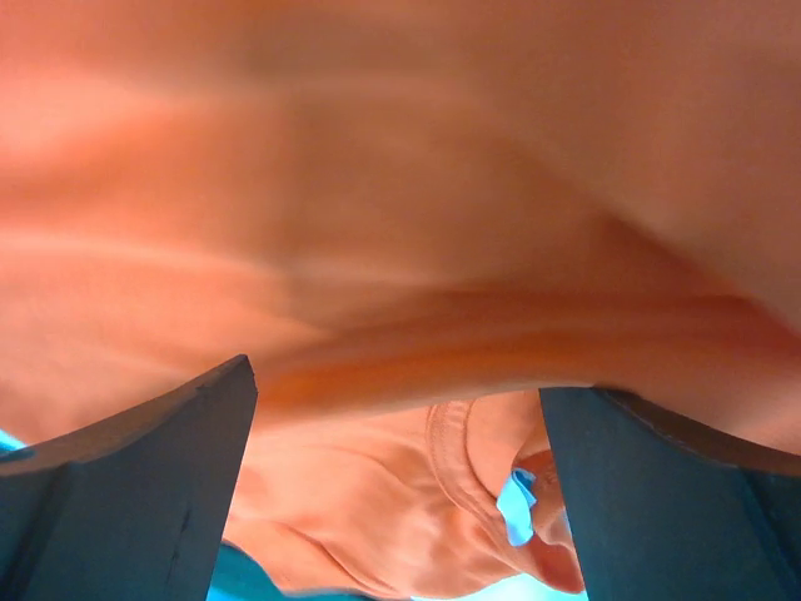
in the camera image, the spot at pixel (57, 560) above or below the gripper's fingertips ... below
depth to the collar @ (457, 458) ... 175 mm
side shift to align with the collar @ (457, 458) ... right by 21 mm
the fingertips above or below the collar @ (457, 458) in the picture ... above
